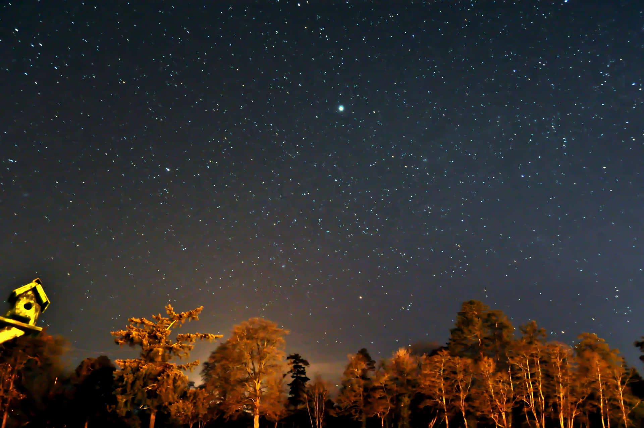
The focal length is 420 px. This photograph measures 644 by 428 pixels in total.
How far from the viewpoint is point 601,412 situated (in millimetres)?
35562

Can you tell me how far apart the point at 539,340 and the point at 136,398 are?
119 ft

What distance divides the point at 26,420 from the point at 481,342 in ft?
155

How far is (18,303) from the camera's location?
4848 millimetres

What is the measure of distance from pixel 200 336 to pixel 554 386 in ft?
106

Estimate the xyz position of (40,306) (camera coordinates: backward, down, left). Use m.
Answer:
(-5.22, 1.16, 3.52)

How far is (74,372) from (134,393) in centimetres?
2494

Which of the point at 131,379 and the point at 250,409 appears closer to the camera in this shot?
the point at 131,379

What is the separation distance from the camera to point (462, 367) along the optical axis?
1581 inches

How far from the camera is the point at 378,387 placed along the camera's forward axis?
47.5 meters

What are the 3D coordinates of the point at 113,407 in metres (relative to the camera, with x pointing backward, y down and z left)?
(-28.36, 13.17, 14.16)

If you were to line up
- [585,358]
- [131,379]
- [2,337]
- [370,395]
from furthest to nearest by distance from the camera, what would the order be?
[370,395] > [585,358] > [131,379] > [2,337]

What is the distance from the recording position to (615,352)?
41500mm

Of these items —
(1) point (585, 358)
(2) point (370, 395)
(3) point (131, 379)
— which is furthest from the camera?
(2) point (370, 395)

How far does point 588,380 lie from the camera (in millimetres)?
37031

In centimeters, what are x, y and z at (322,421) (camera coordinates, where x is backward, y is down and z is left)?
(-5228, 2600, -11)

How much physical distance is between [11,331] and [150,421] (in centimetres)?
2709

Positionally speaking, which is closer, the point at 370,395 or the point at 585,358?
the point at 585,358

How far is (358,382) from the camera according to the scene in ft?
155

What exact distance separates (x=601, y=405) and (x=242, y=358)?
106ft

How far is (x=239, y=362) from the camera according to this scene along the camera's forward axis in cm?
4156

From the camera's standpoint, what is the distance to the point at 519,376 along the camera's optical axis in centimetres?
4119

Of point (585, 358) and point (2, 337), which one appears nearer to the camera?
point (2, 337)
